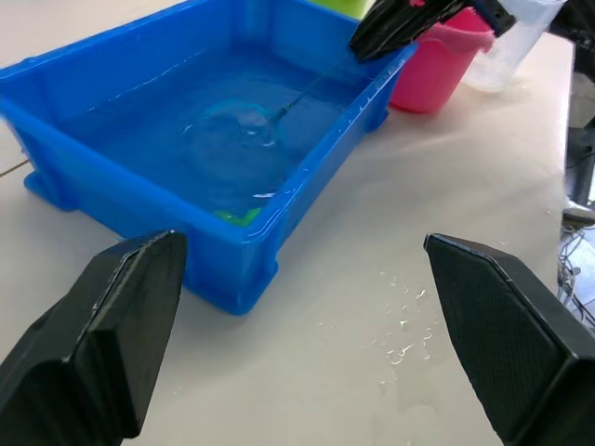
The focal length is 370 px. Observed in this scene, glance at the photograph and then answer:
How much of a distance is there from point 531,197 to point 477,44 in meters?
0.16

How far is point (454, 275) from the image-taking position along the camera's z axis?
86 millimetres

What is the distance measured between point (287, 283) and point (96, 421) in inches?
7.54

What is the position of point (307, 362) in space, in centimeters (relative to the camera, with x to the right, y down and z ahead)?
(0.7, 8.4, 21.9)

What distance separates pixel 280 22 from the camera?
383 millimetres

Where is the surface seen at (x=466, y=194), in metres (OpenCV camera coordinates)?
(0.166, -0.028, 0.353)

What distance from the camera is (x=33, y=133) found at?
0.620 ft

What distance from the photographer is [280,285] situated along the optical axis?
0.25 metres

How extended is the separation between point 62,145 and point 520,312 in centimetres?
20.6

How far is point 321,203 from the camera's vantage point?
30.4cm

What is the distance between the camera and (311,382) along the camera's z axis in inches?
8.35

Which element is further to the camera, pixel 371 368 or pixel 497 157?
pixel 497 157

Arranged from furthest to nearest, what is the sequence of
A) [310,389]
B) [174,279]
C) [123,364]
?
[310,389]
[174,279]
[123,364]

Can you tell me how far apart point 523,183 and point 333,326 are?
283mm

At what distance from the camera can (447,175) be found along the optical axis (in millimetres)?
366

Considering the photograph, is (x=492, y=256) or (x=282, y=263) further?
(x=282, y=263)

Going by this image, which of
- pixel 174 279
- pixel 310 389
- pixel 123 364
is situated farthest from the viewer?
pixel 310 389

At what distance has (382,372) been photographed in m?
0.22

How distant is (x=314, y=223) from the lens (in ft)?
0.94

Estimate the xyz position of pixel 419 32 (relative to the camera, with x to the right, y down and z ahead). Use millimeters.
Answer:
(98, -151, 286)

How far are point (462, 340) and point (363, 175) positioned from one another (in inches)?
10.57

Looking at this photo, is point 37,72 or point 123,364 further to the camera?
point 37,72
